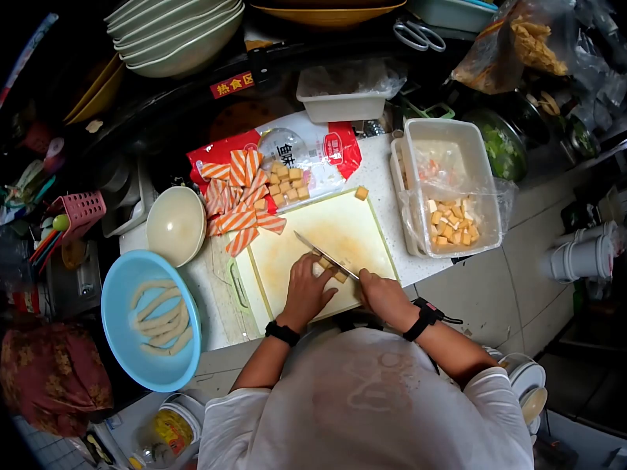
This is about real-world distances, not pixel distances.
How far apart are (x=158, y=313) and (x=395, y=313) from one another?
0.583 meters

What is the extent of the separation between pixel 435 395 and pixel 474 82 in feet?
1.942

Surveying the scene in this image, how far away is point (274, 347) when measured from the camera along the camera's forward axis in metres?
0.398

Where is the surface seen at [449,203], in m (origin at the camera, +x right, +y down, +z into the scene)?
(0.301, -0.073, 0.473)

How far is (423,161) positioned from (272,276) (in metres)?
0.431

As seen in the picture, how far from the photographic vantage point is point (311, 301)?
1.501ft

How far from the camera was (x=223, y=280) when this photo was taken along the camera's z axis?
56.7cm

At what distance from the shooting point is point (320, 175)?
0.600 metres

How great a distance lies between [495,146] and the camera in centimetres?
61.0

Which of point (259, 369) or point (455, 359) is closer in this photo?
point (455, 359)

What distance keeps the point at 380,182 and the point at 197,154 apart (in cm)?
45.9

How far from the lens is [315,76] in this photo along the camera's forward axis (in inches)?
17.67

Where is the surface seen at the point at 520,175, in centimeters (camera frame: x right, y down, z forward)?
(70.5, -21.9, 58.4)

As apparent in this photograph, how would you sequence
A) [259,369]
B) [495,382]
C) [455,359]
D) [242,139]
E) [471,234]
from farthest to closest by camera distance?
[242,139] > [471,234] > [259,369] > [455,359] > [495,382]

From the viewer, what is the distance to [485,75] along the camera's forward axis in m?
0.355

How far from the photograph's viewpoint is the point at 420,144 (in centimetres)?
50.2

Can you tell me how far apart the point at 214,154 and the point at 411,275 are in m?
0.553

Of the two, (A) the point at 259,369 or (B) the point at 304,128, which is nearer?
(A) the point at 259,369

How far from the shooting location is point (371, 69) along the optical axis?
0.457m

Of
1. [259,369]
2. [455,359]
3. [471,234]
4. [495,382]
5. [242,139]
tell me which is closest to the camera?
[495,382]

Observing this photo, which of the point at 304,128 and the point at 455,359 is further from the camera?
the point at 304,128

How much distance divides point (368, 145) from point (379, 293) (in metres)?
0.400

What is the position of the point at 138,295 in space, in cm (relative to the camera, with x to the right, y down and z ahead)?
(-49.4, 16.1, 53.2)
